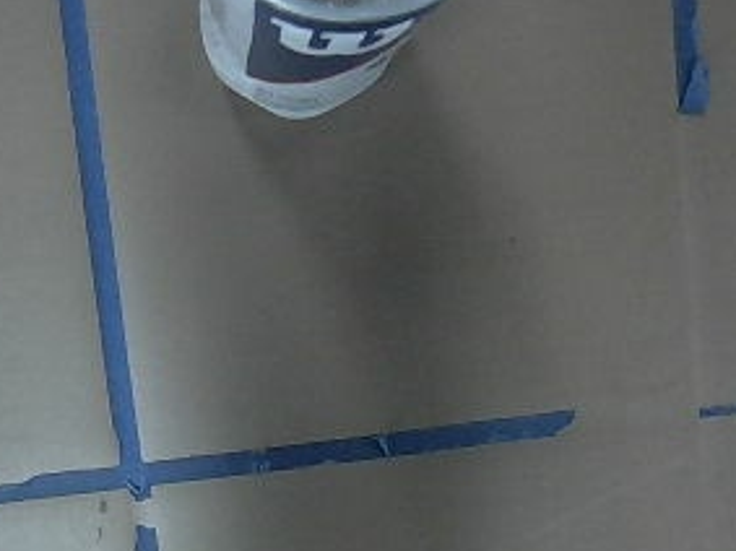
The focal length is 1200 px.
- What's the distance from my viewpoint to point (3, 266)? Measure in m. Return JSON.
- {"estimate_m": 0.477}
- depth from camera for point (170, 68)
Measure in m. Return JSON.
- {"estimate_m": 0.485}
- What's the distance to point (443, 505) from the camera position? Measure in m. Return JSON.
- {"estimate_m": 0.504}
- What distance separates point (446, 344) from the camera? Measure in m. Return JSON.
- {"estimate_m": 0.503}
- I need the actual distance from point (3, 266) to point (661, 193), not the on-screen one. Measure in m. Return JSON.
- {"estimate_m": 0.269}
